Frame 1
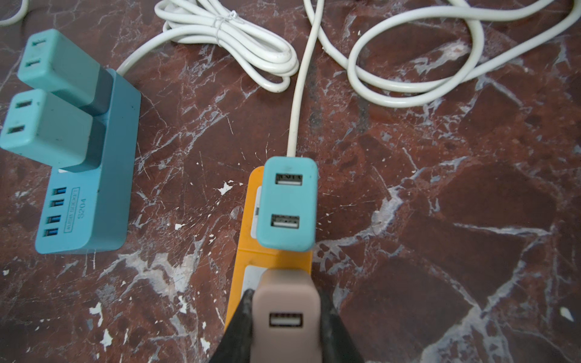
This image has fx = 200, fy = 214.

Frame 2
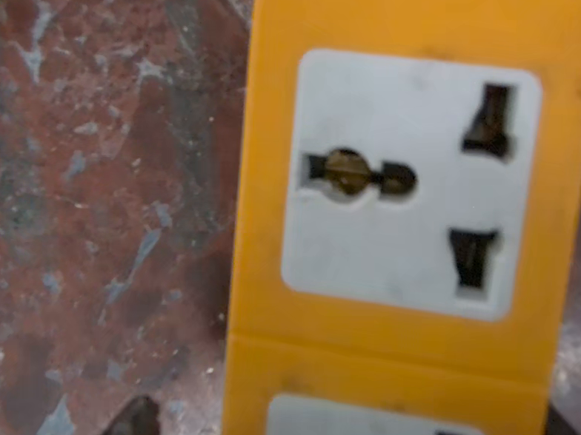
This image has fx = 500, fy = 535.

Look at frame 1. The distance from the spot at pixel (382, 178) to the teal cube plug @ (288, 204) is 10.9 cm.
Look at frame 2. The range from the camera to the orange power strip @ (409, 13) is 6.5 cm.
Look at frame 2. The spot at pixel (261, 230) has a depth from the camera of 7.7 cm.
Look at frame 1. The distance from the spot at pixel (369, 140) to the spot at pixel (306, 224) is 11.9 cm.
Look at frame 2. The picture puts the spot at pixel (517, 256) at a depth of 7.1 cm.
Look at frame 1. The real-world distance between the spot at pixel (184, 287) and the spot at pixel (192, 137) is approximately 12.5 cm.
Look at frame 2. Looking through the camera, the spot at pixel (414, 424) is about 8.1 cm away.
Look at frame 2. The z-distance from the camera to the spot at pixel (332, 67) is 6.9 cm.
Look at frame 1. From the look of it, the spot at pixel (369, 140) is 17.5 cm from the camera.
